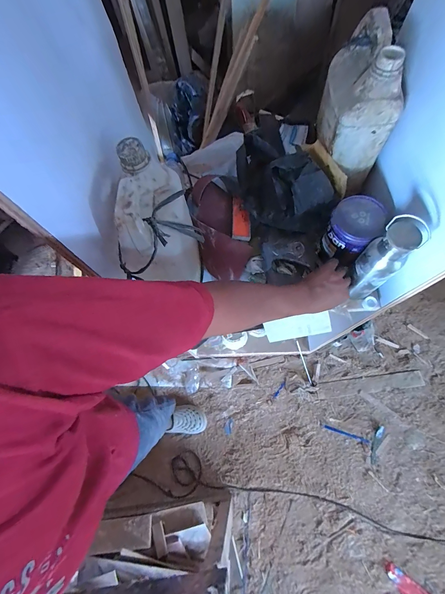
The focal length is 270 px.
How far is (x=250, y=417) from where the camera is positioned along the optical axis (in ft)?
4.340

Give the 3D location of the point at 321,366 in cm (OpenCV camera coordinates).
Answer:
(50.2, 35.6, 136.0)

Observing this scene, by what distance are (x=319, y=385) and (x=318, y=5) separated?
2044 mm

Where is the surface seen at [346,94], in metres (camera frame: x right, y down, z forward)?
(0.229, -0.372, 0.507)

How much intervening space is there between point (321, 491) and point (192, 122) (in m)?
1.558

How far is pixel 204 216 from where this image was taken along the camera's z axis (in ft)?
2.013

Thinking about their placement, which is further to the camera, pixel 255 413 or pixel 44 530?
pixel 255 413

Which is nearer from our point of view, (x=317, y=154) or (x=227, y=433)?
(x=317, y=154)

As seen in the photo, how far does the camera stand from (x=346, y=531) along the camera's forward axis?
44.53 inches

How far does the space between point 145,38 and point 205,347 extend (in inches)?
83.22

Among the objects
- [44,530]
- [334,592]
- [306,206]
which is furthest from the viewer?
[334,592]

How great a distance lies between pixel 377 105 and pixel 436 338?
1346 millimetres

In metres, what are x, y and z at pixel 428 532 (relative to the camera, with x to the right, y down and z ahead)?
(0.871, 0.995, 1.109)

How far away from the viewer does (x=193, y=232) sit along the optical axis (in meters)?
0.471

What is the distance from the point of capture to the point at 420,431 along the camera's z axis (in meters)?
1.240

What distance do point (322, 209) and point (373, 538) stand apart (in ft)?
4.548

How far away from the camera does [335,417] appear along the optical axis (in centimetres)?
128.9

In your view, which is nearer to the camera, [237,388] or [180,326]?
[180,326]

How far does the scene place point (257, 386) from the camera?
1359mm

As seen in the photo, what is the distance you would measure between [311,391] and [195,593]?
94.7 cm

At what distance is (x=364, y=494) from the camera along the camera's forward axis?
1.166m

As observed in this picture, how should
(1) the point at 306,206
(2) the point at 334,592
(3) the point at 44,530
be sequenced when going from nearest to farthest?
(3) the point at 44,530 → (1) the point at 306,206 → (2) the point at 334,592

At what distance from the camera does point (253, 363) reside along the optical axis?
1.389m
